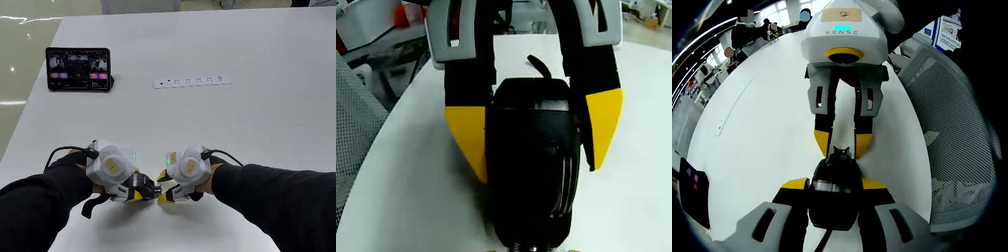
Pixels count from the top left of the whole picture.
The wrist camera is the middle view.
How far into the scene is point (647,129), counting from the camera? about 19.2 cm
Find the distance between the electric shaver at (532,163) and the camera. about 9.5 cm
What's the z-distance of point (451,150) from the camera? about 19.9 cm
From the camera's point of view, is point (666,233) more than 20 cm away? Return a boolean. false
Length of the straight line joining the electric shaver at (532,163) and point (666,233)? about 12.8 cm
